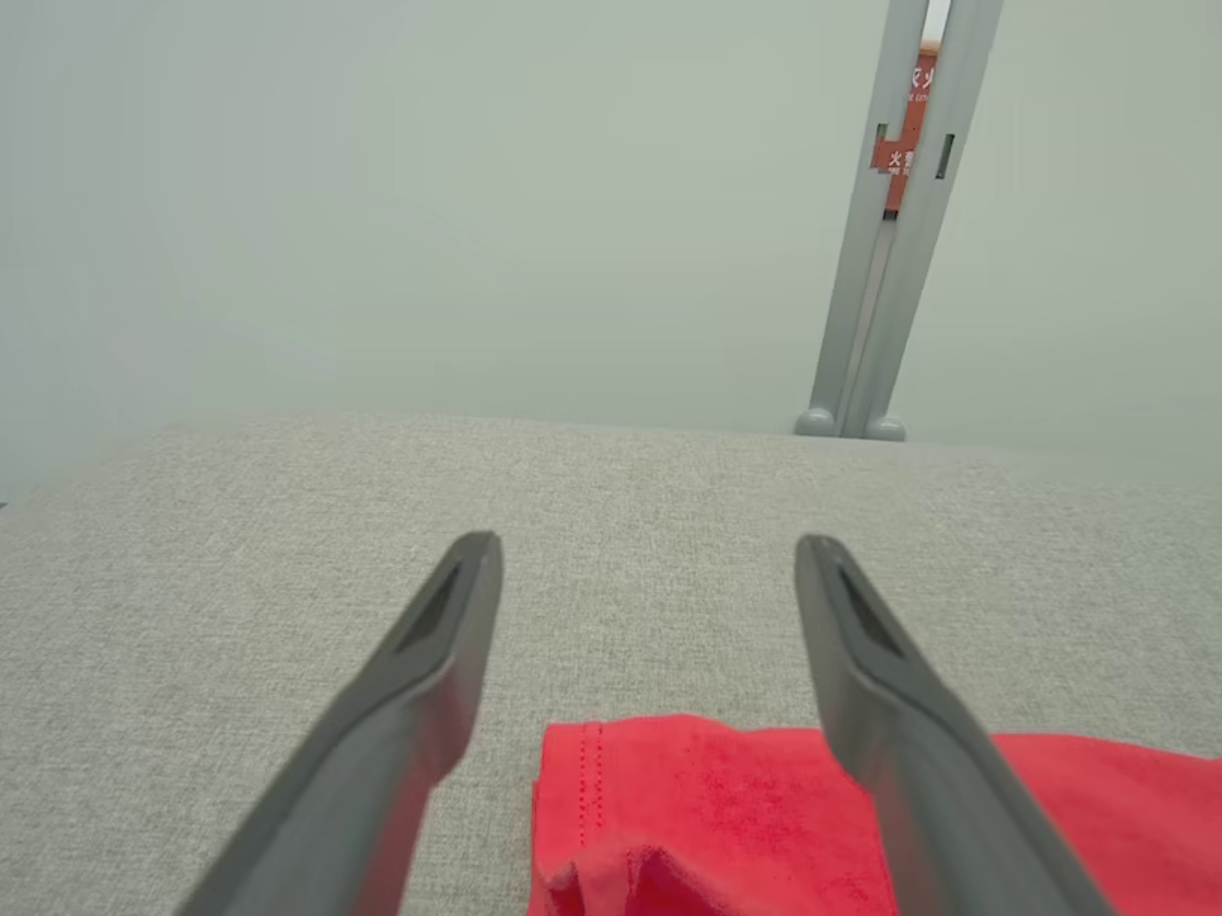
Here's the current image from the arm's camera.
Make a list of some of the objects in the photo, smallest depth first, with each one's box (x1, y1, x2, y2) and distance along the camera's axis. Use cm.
grey metal frame: [838, 0, 1002, 441], 67.5 cm
grey metal frame: [794, 0, 927, 437], 68.6 cm

